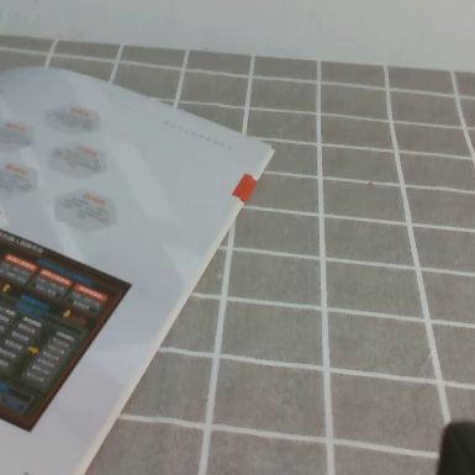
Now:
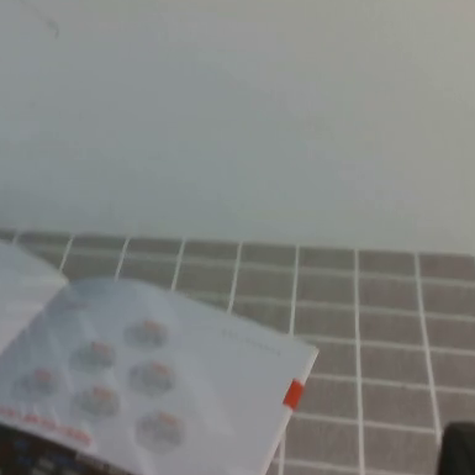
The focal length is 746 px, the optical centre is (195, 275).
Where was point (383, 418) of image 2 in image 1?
[346, 212]
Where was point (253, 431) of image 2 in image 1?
[197, 217]
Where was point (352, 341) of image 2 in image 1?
[312, 143]
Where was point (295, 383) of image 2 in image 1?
[247, 177]
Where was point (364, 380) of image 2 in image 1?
[326, 178]
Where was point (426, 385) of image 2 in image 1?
[396, 183]
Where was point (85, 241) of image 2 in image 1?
[5, 39]
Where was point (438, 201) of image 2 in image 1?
[414, 0]
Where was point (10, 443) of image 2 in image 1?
out of view
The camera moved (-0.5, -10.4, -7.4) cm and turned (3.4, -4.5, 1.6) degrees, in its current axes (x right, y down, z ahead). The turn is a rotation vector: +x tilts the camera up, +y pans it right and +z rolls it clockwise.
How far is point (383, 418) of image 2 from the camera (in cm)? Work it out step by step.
Match in image 1: (346, 212)
Lens distortion: small
With the camera's turn undone = (346, 212) rotated by (-3.4, 4.5, -1.6) degrees = (406, 251)
Parallax in y = 251 − 418 = -167 px
Pixels from centre = 251 − 275 = -24 px
Depth = (focal length × move down − pixels from centre × move ahead) ÷ parallax = (746 × (-10.4) − (-24) × (-7.4)) ÷ (-167) = (-7758.4 − 177.6) ÷ (-167) = -7936 ÷ (-167) = 47.5 cm
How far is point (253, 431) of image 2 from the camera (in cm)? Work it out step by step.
Match in image 1: (197, 217)
Lens distortion: small
With the camera's turn undone = (197, 217) rotated by (-3.4, 4.5, -1.6) degrees = (255, 260)
Parallax in y = 260 − 431 = -171 px
Pixels from centre = 260 − 275 = -15 px
Depth = (focal length × move down − pixels from centre × move ahead) ÷ parallax = (746 × (-10.4) − (-15) × (-7.4)) ÷ (-171) = (-7758.4 − 111) ÷ (-171) = -7869.4 ÷ (-171) = 46.0 cm
